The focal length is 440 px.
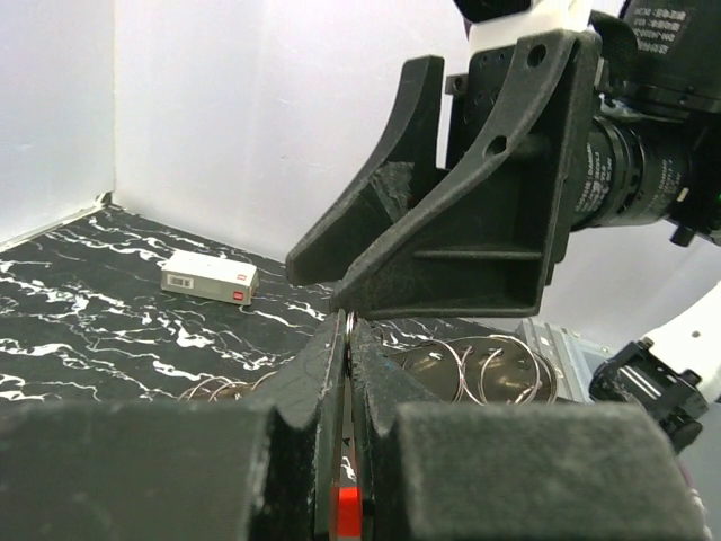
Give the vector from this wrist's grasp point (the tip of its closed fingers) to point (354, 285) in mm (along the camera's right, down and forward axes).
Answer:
(2, -15, 1)

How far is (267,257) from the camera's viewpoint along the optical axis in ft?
2.367

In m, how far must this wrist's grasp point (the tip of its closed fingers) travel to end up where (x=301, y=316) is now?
0.451

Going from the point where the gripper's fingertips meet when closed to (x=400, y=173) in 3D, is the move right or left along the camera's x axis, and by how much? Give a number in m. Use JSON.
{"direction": "right", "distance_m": 0.024}

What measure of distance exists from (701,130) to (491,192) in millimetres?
143

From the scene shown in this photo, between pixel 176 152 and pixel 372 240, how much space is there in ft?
2.058

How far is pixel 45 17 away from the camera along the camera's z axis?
0.558 m

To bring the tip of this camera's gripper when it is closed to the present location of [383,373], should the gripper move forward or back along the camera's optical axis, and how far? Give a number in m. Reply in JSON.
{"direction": "back", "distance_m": 0.055}

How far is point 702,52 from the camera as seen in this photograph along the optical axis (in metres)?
0.189

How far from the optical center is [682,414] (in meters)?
0.378

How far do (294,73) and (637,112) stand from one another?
513mm

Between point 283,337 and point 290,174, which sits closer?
point 283,337

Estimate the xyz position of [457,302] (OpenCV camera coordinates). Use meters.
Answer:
(0.040, 0.011, 0.169)

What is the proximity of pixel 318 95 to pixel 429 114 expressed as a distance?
18.61 inches

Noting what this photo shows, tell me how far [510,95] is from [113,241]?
0.637m

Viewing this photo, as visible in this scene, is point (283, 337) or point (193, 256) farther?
point (193, 256)

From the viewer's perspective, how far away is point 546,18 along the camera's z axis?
172mm

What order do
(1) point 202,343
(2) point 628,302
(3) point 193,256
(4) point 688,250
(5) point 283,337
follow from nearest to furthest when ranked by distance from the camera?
(1) point 202,343, (5) point 283,337, (3) point 193,256, (4) point 688,250, (2) point 628,302

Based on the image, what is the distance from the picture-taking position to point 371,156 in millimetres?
207

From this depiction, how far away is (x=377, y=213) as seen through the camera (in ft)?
0.657

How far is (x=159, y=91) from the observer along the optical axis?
2.253 ft

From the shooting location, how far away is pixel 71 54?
0.610 metres

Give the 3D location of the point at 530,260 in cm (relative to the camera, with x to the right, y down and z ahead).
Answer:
(6.8, -0.5, 16.8)

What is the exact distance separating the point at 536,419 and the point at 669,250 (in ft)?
2.475

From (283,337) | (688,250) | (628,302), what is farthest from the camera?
(628,302)

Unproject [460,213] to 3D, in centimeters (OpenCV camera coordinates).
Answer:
(3.9, -2.2, 16.1)

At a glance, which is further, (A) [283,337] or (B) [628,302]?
(B) [628,302]
